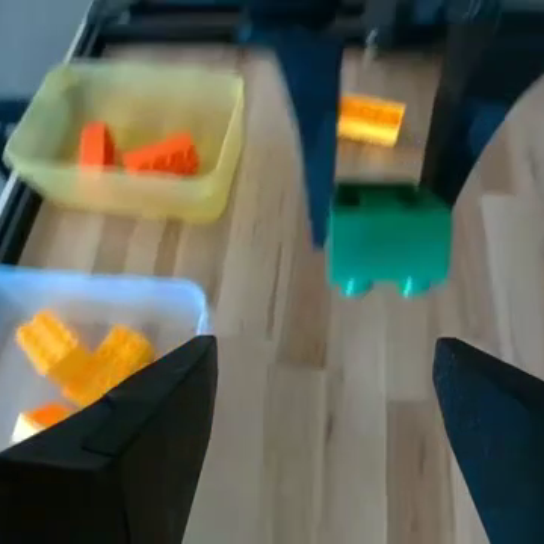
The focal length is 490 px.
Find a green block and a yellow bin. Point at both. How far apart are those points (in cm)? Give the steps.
Green block: pixel (389, 228), depth ≈ 15.4 cm
Yellow bin: pixel (154, 100), depth ≈ 49.5 cm
Offset across the image ≈ 23.5 cm
Depth offset = 49.5 - 15.4 = 34.1 cm
Distance = √(offset across the image² + depth offset²) = √(23.5² + 34.1²) = 41.4 cm
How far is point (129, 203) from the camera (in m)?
0.435
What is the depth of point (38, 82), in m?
1.847
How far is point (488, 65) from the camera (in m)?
0.145
